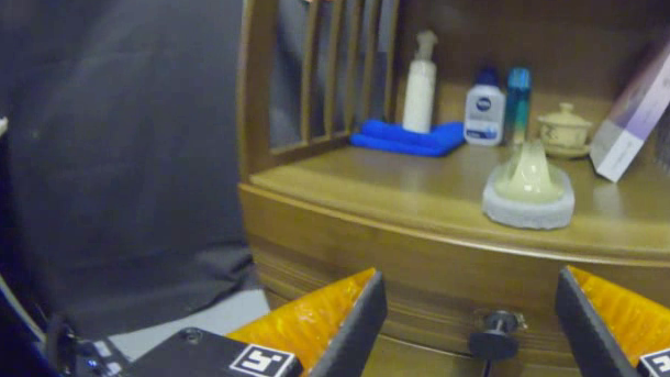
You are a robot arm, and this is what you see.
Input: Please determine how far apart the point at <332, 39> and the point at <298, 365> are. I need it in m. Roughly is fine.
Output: 0.43
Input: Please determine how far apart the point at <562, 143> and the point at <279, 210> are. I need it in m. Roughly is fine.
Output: 0.37
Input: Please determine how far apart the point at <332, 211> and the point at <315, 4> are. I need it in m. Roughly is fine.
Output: 0.27
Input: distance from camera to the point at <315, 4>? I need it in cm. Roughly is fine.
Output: 37
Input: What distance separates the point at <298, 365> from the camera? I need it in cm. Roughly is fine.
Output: 9
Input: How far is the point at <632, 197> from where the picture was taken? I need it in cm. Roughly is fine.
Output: 26
